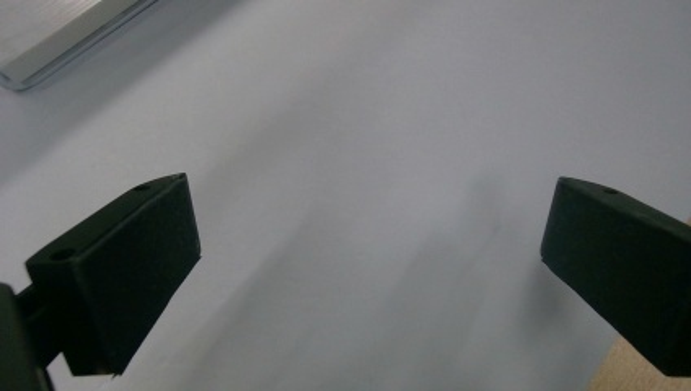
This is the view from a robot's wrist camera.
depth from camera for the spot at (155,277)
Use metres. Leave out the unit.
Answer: 0.073
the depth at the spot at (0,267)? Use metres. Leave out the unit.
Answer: 0.132
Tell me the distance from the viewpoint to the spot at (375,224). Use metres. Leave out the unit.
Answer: 0.126
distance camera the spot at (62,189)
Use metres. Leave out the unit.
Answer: 0.145
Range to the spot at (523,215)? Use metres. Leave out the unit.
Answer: 0.122
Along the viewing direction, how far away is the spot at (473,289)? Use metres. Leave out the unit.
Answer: 0.114
